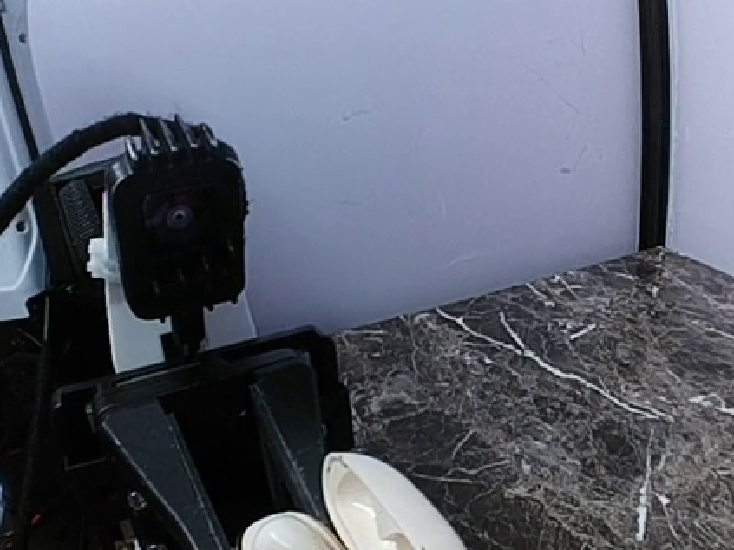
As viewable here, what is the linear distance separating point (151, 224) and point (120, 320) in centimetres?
5.3

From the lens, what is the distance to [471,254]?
0.705 meters

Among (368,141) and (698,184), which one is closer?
(368,141)

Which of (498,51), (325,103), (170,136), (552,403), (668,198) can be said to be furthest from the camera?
(668,198)

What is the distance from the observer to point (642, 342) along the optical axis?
1.718 feet

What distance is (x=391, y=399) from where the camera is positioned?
0.490m

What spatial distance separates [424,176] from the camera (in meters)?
0.654

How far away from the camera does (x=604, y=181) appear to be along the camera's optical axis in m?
0.747

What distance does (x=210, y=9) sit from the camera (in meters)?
0.521

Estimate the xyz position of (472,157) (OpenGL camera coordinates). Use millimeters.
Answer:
(121, 136, -668)

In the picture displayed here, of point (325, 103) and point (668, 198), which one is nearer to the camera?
point (325, 103)

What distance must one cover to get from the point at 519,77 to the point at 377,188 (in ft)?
0.714

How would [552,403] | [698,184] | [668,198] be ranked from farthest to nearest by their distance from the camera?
[668,198]
[698,184]
[552,403]

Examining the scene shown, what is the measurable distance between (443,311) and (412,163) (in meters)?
0.164

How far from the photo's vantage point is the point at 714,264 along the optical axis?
69.4 cm

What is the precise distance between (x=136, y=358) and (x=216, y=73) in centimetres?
42.4

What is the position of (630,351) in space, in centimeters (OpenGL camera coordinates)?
(24.4, -7.0, -51.1)

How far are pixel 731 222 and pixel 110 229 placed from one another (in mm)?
727

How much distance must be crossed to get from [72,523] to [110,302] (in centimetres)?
26.2

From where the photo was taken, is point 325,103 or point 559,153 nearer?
point 325,103

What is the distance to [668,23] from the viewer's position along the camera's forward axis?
0.670 meters

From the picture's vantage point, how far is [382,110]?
0.613m

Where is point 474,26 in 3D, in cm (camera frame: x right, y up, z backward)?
(12.0, 27.7, -61.8)
